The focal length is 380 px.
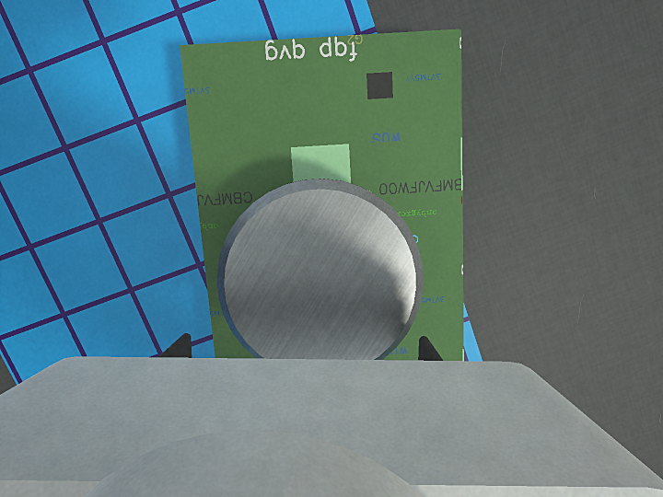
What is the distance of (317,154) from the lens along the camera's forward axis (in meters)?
0.180

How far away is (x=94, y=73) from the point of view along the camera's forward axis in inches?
8.06

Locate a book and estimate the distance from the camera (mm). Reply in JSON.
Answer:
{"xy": [336, 131], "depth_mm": 179}

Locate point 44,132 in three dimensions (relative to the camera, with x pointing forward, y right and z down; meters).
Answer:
(0.209, -0.156, -0.063)

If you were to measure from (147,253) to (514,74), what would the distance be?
8.96 inches

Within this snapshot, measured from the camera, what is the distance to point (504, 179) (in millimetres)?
218

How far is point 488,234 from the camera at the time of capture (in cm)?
22.3

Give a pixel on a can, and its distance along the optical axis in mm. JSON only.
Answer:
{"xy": [319, 274], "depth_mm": 153}

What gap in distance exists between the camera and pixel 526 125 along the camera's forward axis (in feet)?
0.701

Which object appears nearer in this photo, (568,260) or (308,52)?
(308,52)

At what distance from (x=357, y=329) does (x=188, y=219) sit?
0.396ft

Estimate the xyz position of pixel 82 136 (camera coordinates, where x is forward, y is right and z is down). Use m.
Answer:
(0.210, -0.136, -0.061)

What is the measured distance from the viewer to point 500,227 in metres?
0.222

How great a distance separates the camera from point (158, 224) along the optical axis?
0.714 feet

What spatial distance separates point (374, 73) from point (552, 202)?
12.8 centimetres

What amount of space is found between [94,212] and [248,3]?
0.141m

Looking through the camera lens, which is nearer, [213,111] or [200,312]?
[213,111]

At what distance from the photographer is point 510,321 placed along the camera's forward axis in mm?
231
